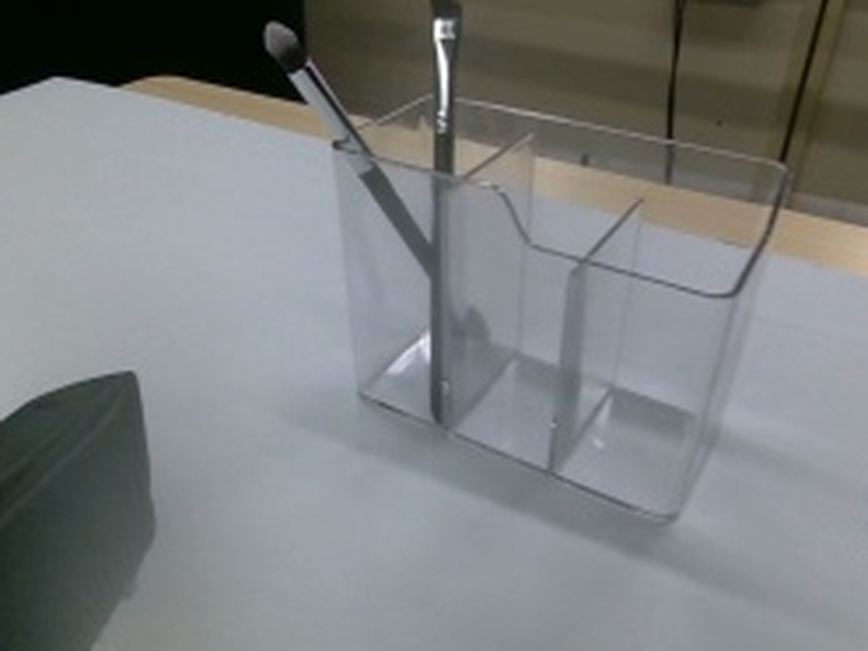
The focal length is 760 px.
Hey, how wide's the organizer at (554,267)? (Unit: millimeters) Answer: 125 mm.
What's the camera depth reading for the organizer at (554,267)? (Unit: millimeters) Answer: 211 mm.
